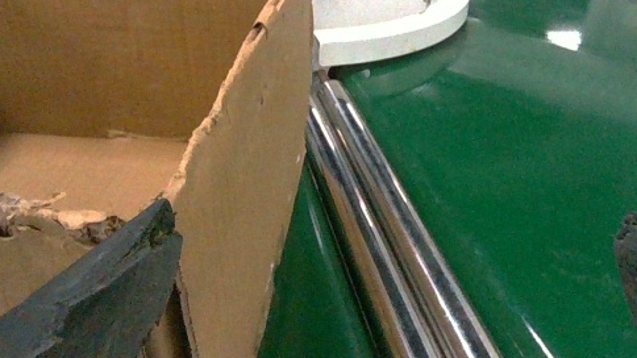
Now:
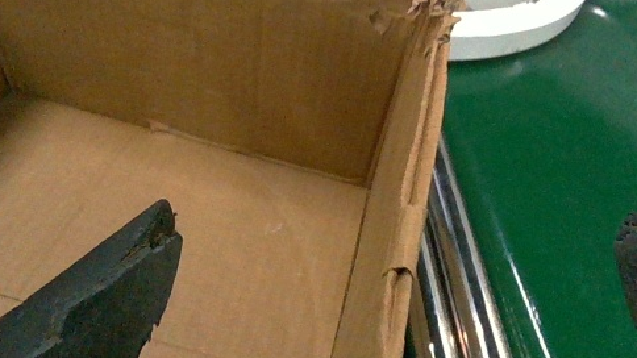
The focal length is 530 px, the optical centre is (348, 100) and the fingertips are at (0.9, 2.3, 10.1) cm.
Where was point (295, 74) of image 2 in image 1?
[214, 48]
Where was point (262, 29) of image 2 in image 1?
[183, 14]
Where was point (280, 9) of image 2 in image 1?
out of view
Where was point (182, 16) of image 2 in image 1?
[122, 19]
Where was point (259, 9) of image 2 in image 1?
out of view
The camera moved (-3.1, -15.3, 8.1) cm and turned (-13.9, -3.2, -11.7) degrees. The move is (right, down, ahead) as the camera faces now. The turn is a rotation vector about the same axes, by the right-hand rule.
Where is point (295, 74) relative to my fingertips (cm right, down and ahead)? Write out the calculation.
Match in image 1: (214, 48)
Lens distortion: small
Corrected for the turn = (214, 48) rotated by (13.9, 3.2, 11.7) degrees = (265, -110)
Shift in y = -110 - 74 = -184 px
Pixels from centre = -110 - 100 = -210 px
Depth = (focal length * move down - pixels from centre * move ahead) / shift = (530 * (-15.3) - (-210) * 8.1) / (-184) = (-8109 - (-1701)) / (-184) = -6408 / (-184) = 34.8 cm
Right of the camera = (x - centre x) * depth / focal length = (295 - 348) * 34.8 / 530 = -3.5 cm
Down from the camera = (y - centre y) * depth / focal length = (74 - 100) * 34.8 / 530 = -1.7 cm
From the fingertips = (right, down, depth) - fingertips = (-3.5, -1.7, 34.8) - (0.9, 2.3, 10.1) = (-4.4, -4.0, 24.7) cm
Is that point where the fingertips would close? no
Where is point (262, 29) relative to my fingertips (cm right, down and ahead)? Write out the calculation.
Match in image 1: (183, 14)
Lens distortion: small
Corrected for the turn = (183, 14) rotated by (13.9, 3.2, 11.7) degrees = (239, -155)
Shift in y = -155 - 29 = -184 px
Pixels from centre = -155 - 100 = -255 px
Depth = (focal length * move down - pixels from centre * move ahead) / shift = (530 * (-15.3) - (-255) * 8.1) / (-184) = (-8109 - (-2065.5)) / (-184) = -6043.5 / (-184) = 32.8 cm
Right of the camera = (x - centre x) * depth / focal length = (262 - 348) * 32.8 / 530 = -5.3 cm
Down from the camera = (y - centre y) * depth / focal length = (29 - 100) * 32.8 / 530 = -4.4 cm
From the fingertips = (right, down, depth) - fingertips = (-5.3, -4.4, 32.8) - (0.9, 2.3, 10.1) = (-6.2, -6.7, 22.7) cm
Is that point where the fingertips would close? no
